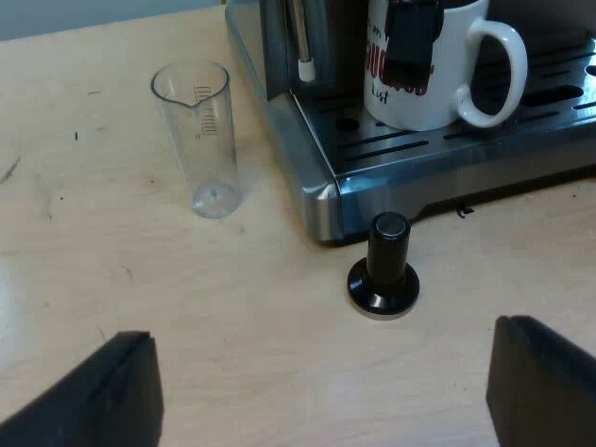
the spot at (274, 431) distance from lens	33.5 cm
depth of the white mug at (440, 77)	39.8 cm
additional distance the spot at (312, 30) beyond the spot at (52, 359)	6.0 cm
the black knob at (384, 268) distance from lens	36.3 cm
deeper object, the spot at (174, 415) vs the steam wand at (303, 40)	the steam wand at (303, 40)
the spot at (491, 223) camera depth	44.2 cm
